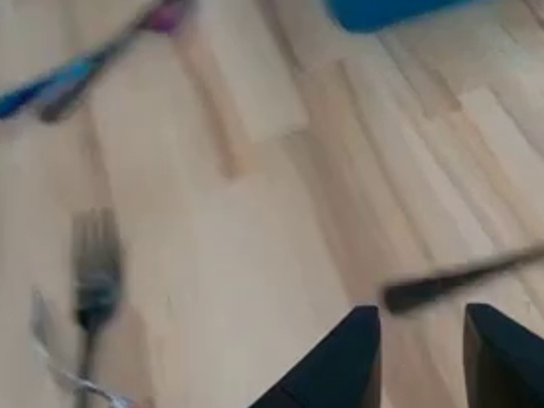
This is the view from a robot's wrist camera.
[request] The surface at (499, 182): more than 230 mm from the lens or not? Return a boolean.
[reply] True
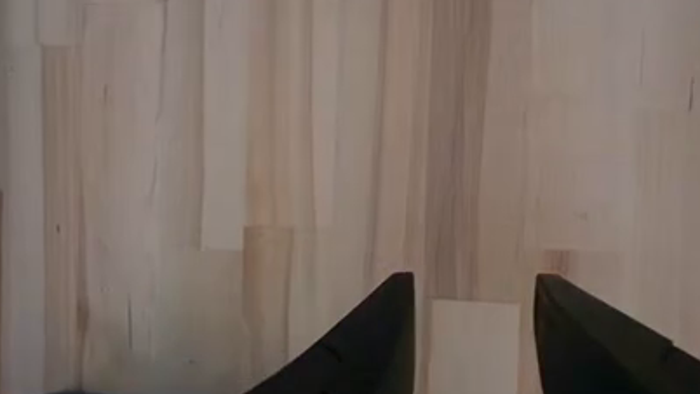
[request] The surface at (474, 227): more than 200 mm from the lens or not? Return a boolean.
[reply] True
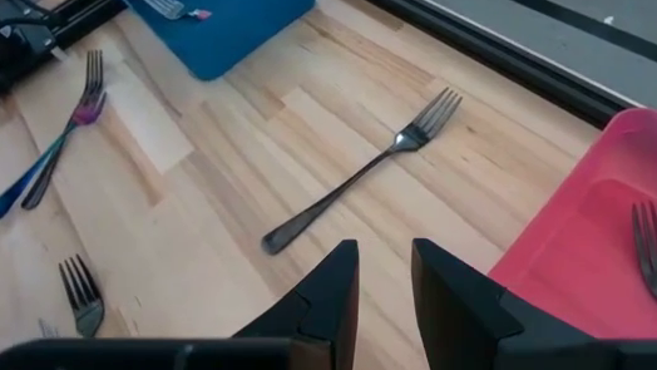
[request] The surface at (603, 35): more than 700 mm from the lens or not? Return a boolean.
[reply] True
